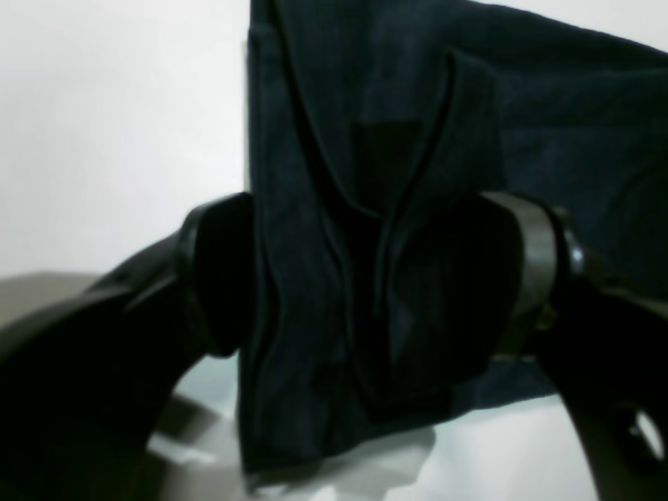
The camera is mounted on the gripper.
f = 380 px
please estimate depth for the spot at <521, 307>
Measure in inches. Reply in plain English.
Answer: Measured from the camera, the spot at <521, 307> is 2.9 in away.
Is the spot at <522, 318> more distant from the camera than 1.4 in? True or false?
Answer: true
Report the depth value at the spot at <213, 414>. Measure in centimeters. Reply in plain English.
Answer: Looking through the camera, the spot at <213, 414> is about 12.0 cm away.
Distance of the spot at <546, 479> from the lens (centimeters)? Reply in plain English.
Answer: The spot at <546, 479> is at a depth of 15.1 cm.
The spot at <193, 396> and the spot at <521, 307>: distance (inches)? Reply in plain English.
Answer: Taking depth into account, the spot at <193, 396> and the spot at <521, 307> are 3.9 in apart.
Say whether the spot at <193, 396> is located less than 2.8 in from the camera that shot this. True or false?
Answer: false
